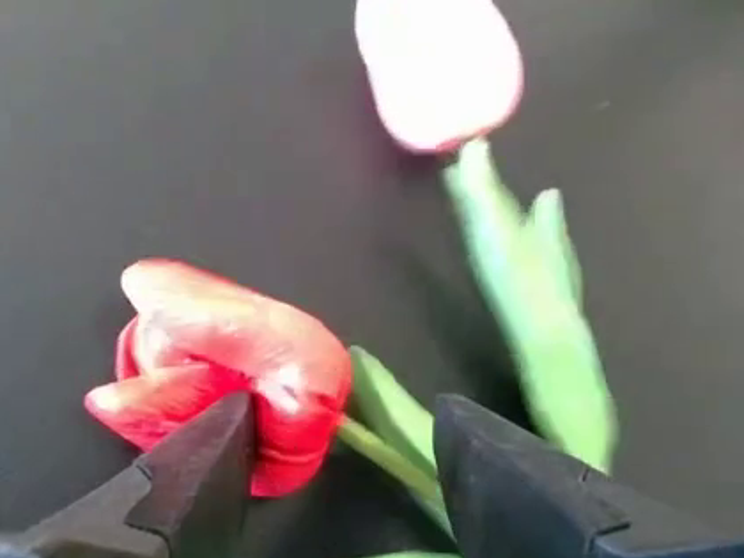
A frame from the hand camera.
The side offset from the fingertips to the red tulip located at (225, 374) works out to 1 inch left.
